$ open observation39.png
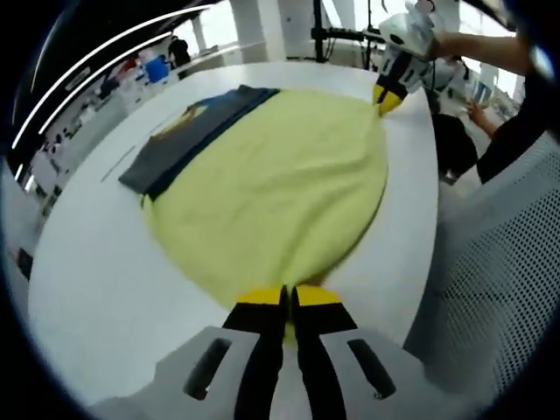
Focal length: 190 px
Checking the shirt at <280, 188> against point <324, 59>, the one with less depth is the shirt at <280, 188>.
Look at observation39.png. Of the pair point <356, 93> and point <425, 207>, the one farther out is point <356, 93>.
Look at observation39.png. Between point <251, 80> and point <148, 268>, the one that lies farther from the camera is point <251, 80>.
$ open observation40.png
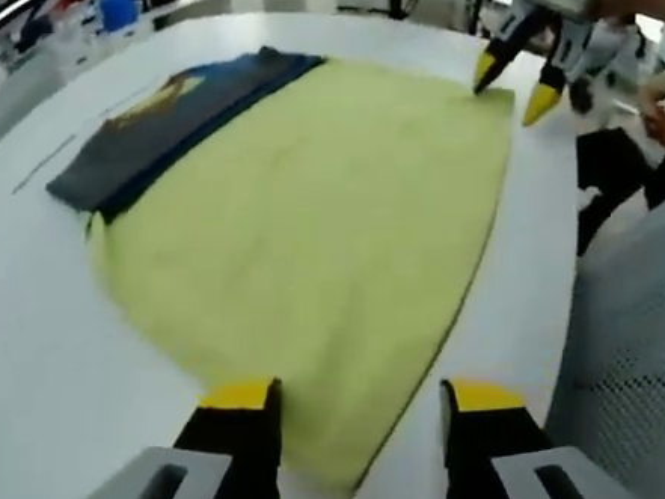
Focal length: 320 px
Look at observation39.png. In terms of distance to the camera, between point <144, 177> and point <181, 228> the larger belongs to point <144, 177>.
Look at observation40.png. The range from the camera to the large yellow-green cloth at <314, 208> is eight inches.
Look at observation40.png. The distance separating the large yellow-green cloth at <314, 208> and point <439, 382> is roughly five inches.
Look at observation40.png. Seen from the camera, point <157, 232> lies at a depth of eight inches.
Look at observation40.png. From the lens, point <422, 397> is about five inches away.
